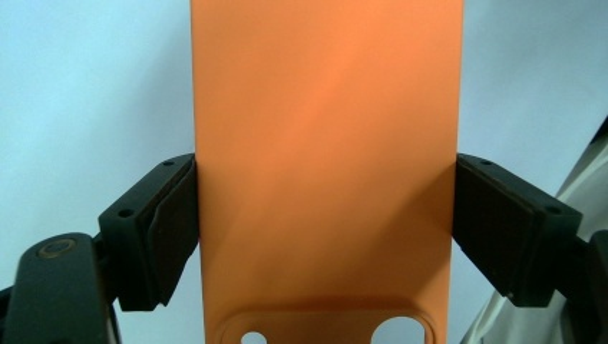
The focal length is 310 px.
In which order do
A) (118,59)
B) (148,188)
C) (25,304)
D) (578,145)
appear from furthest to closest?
1. (578,145)
2. (118,59)
3. (148,188)
4. (25,304)

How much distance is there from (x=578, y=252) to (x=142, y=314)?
0.195m

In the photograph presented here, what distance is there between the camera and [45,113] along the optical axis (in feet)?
0.534

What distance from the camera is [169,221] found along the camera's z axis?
0.071 metres

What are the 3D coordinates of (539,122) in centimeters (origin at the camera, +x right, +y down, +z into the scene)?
(14.6, -3.1, 19.1)

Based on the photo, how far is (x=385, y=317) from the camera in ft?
0.281

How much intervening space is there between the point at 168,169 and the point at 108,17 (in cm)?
13.5

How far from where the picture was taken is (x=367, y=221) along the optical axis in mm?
85

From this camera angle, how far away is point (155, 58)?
0.547 ft

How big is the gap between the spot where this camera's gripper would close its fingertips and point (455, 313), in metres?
0.145

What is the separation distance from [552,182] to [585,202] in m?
0.075

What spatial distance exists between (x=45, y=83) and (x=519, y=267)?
216 millimetres

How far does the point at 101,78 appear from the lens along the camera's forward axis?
0.165m

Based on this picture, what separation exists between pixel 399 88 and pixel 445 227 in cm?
4.0

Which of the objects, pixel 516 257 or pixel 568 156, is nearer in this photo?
pixel 516 257

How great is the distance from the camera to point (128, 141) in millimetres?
168

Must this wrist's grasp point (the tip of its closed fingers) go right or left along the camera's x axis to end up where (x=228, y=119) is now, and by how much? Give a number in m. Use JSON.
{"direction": "left", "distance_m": 0.029}

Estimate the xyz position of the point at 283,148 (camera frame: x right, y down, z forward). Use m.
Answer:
(-0.005, -0.006, 0.082)

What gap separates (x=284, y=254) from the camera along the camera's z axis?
0.085m

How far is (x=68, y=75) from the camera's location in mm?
163

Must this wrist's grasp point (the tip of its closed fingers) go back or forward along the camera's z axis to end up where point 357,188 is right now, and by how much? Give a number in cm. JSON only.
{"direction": "back", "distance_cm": 2.8}

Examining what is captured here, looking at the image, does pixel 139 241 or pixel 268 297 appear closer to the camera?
pixel 139 241

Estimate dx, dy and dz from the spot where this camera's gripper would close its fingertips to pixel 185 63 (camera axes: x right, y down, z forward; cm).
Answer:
(-7.4, -6.1, 5.7)

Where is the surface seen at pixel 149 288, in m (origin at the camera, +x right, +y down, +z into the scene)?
(-0.032, 0.024, 0.065)

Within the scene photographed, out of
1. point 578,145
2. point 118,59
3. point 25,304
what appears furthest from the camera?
point 578,145

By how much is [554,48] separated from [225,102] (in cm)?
21.3

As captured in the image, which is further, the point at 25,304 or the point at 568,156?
the point at 568,156
